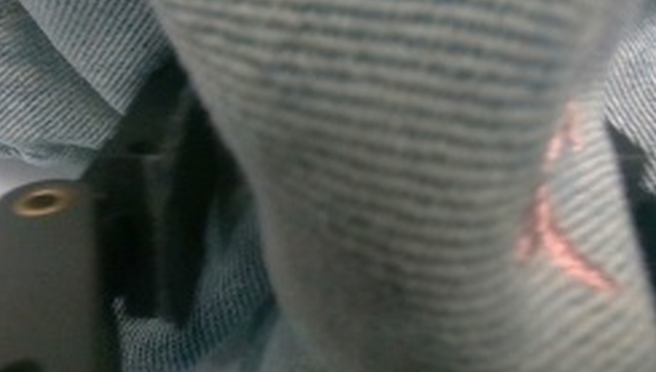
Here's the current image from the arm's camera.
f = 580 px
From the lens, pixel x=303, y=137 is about 2.0 in away.
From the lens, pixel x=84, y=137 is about 4.1 in away.
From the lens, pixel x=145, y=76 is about 3.3 in away.
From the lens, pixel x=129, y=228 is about 2.9 in away.
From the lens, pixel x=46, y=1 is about 3.0 in away.
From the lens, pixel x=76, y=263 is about 2.4 in away.
